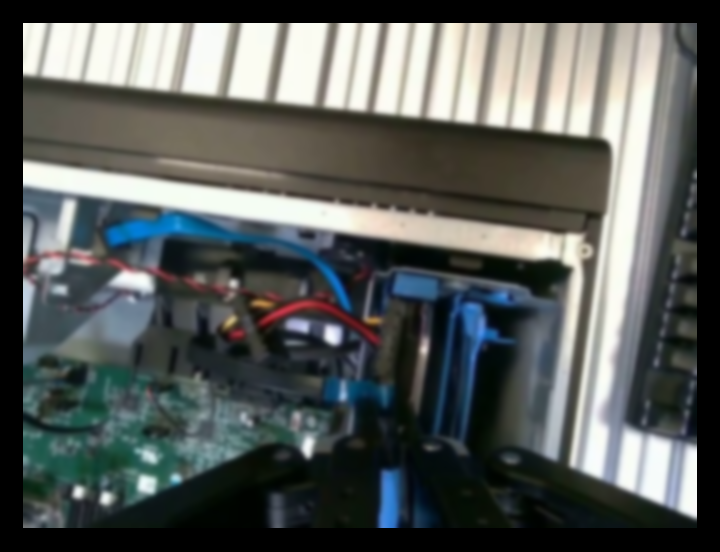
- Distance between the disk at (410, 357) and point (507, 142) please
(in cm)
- approx 8.5 cm
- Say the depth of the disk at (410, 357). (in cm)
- That's 17.5 cm.
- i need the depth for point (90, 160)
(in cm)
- The depth is 17.3 cm.
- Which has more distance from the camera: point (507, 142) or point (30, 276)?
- That's point (30, 276).
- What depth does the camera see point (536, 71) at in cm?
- The depth is 33.4 cm.
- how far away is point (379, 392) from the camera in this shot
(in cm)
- Around 16.2 cm.
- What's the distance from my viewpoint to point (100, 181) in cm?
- Close to 17.2 cm.
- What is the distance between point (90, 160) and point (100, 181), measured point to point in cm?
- Estimated: 1.0 cm.
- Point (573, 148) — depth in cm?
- Looks like 15.7 cm.
